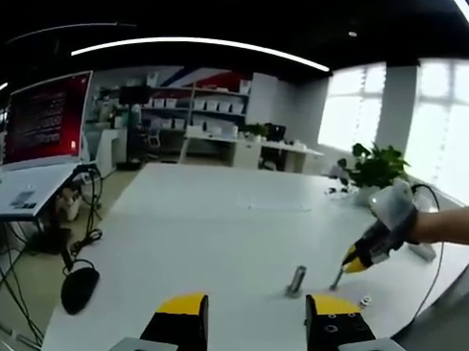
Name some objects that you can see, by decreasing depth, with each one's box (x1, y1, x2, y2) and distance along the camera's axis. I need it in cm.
- computer monitor: [266, 123, 286, 142]; 383.4 cm
- green potted plant: [239, 123, 268, 141]; 342.9 cm
- white desk: [178, 130, 323, 175]; 310.7 cm
- computer monitor: [119, 85, 151, 105]; 297.5 cm
- white desk: [96, 129, 127, 178]; 295.0 cm
- green potted plant: [338, 143, 409, 206]; 92.0 cm
- metal cylinder: [286, 266, 307, 297]; 37.1 cm

